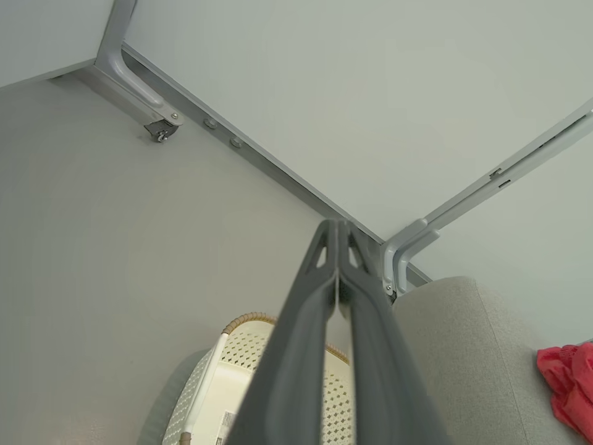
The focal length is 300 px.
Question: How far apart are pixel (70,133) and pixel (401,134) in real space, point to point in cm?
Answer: 73.3

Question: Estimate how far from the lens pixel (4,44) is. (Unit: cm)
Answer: 43.1

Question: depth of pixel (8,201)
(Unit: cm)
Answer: 49.3

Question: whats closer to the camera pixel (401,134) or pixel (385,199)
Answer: pixel (401,134)

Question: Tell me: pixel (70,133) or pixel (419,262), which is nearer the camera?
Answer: pixel (70,133)

